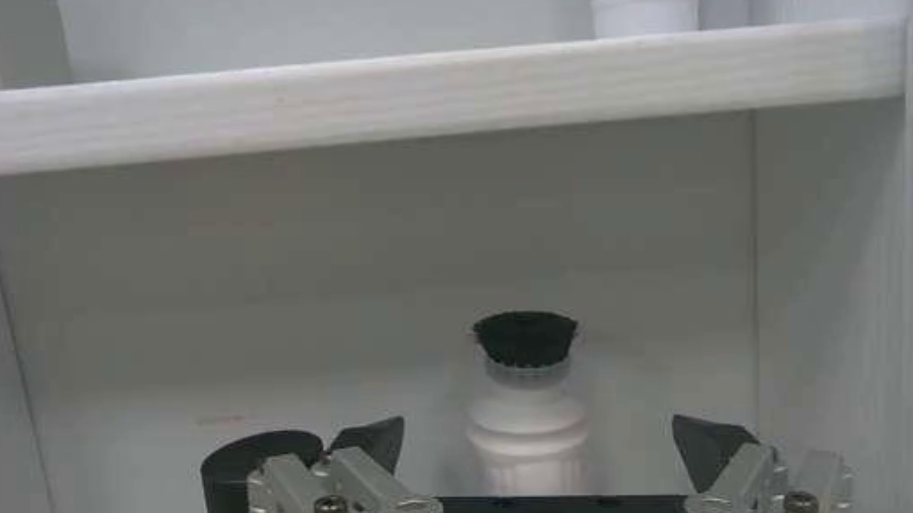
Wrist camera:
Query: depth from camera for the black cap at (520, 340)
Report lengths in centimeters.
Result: It's 21.9 cm away.
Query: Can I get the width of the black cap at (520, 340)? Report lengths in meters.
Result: 0.029 m
